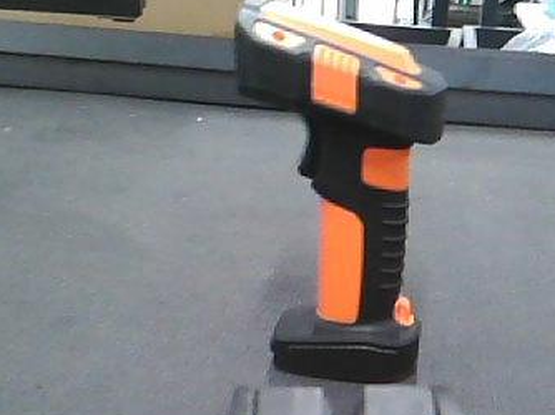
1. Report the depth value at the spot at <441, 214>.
653 millimetres
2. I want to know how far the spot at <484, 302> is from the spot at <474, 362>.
74 millimetres
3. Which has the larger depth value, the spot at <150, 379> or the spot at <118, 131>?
the spot at <118, 131>
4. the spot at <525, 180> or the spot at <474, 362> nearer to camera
the spot at <474, 362>
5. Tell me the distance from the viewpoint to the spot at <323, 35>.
382 millimetres
